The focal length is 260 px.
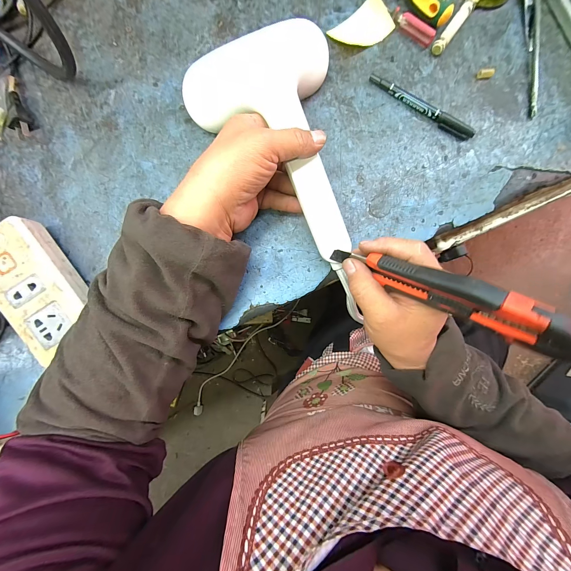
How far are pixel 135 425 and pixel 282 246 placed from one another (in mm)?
226

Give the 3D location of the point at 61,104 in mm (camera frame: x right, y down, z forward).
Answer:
(-266, -215, 304)

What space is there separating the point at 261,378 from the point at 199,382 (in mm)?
259

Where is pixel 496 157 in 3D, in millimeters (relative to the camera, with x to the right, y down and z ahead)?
(250, -151, 303)

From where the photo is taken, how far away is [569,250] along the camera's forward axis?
3.730 ft

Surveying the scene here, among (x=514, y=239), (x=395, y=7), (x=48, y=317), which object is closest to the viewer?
(x=48, y=317)

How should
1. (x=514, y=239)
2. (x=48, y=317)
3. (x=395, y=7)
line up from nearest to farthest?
(x=48, y=317), (x=395, y=7), (x=514, y=239)

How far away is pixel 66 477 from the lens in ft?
0.595

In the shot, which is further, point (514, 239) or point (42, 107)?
point (514, 239)

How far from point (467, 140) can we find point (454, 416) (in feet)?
1.018

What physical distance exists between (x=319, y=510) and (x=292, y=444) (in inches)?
2.60

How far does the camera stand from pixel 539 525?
0.165 m

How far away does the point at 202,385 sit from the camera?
1.076m

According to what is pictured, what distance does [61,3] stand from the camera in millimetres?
308

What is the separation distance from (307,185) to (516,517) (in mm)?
297

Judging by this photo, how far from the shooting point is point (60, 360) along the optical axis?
0.209m

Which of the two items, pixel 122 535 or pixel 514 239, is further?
pixel 514 239

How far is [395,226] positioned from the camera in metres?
0.299

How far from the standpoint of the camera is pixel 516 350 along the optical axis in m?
1.099

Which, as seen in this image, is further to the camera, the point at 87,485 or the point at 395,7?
the point at 395,7

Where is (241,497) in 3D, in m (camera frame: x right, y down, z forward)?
(-0.034, 0.162, 0.196)

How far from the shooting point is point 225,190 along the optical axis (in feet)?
0.679

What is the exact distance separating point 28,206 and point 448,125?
49.7 centimetres
